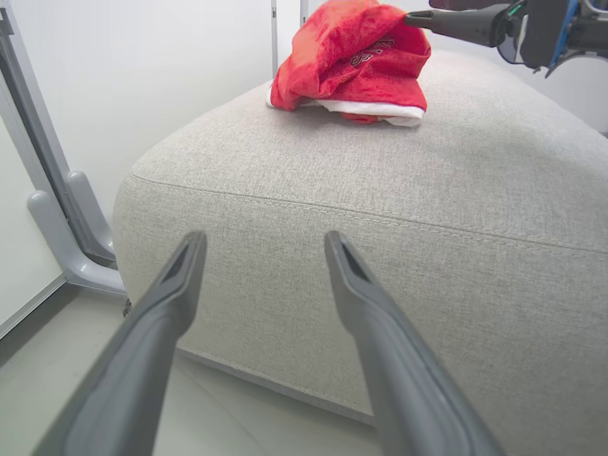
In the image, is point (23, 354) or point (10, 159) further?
point (23, 354)

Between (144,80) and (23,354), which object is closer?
(23,354)

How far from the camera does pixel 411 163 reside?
0.871ft

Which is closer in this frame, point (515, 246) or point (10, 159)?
point (515, 246)

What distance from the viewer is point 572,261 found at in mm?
212

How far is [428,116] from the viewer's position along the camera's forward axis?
33.2cm

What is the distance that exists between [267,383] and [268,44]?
4.232 ft

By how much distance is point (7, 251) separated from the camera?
1.419 ft

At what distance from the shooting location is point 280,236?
255 millimetres

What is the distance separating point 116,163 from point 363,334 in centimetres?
70.3

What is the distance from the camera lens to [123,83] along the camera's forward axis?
1.938ft

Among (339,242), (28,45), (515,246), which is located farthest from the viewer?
(28,45)

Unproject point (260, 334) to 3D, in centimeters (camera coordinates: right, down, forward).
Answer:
(-4.3, 10.5, 30.7)

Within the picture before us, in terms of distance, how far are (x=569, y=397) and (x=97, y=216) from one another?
2.340ft

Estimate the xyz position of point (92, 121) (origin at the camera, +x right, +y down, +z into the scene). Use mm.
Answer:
(-401, -203, 540)

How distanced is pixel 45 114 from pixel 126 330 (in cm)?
58.4

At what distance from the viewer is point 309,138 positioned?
306mm

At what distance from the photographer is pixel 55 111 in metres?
0.468

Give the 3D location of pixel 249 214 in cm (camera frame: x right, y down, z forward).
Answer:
(-4.6, -1.2, 26.3)

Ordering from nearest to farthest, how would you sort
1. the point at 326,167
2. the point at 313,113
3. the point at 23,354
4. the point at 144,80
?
the point at 326,167, the point at 313,113, the point at 23,354, the point at 144,80

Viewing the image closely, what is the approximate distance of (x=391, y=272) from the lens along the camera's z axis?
236 millimetres

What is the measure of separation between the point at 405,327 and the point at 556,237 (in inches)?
8.32

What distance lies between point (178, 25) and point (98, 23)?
0.252 meters
